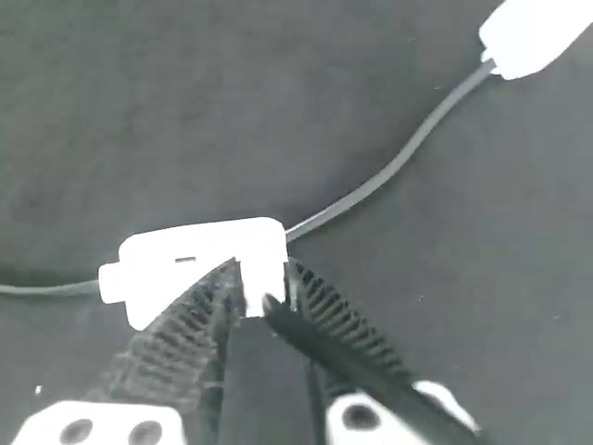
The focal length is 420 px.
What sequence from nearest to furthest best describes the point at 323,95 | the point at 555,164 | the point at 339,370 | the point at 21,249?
1. the point at 339,370
2. the point at 21,249
3. the point at 323,95
4. the point at 555,164

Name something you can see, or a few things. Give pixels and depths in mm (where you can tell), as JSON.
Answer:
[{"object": "cord", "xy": [389, 171]}, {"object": "white outlet socket", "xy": [186, 255], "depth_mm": 129}]

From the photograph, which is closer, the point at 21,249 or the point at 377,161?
the point at 21,249

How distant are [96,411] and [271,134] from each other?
0.347 ft

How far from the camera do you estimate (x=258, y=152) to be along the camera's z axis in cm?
15.2

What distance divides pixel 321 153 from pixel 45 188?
93mm

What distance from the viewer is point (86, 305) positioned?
5.24 inches

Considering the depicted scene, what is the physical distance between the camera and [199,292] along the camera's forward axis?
0.114 meters

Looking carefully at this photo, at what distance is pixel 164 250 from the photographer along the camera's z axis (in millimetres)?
128

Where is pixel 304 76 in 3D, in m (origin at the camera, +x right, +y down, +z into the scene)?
(0.000, -0.055, 0.158)

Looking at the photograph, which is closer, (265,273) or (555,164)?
(265,273)

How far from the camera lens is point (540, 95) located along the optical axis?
0.655 ft

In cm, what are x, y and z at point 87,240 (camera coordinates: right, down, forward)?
(-6.9, 0.6, 13.3)

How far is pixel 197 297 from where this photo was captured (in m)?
0.112

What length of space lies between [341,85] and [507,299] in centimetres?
12.8

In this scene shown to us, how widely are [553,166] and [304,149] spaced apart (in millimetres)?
128

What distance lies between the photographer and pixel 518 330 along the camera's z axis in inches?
8.06

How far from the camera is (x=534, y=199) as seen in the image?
20.2 centimetres
